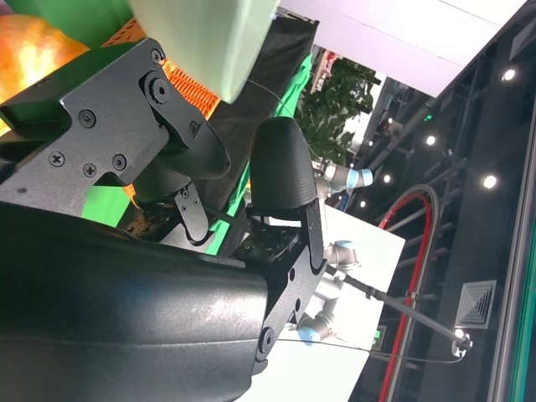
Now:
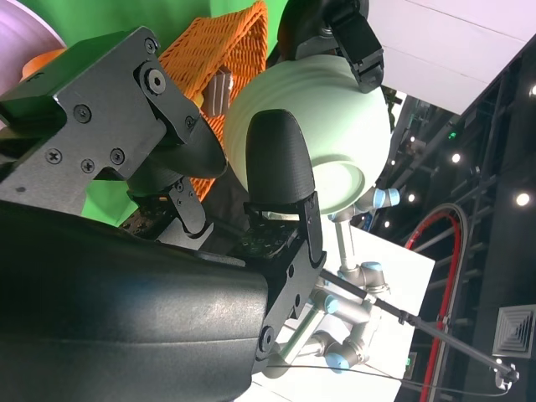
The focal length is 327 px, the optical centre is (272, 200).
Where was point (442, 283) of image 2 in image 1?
[412, 261]
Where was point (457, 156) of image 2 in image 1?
[432, 138]
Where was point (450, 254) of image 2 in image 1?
[420, 233]
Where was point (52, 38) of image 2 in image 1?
out of view
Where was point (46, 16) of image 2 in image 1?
out of view
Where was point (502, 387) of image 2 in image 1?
[457, 354]
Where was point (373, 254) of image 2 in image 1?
[346, 233]
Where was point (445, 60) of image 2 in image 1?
[424, 42]
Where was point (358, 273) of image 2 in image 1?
[332, 251]
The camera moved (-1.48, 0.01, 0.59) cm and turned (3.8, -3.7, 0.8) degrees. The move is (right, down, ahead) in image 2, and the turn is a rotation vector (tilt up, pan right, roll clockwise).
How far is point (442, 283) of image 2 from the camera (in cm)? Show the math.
Match in image 1: (412, 261)
Lens distortion: small
Corrected for the turn = (412, 261) rotated by (-3.8, 3.7, -0.8) degrees = (441, 284)
Disparity in x = 441 − 442 = -1 px, too small to triangulate
Depth by eye ≈ 444.2 cm
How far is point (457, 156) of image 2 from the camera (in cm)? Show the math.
Match in image 1: (432, 138)
Lens distortion: small
Corrected for the turn = (432, 138) rotated by (-3.8, 3.7, -0.8) degrees = (456, 156)
Disparity in x = 456 − 457 = -1 px, too small to triangulate
Depth by eye ≈ 508.8 cm
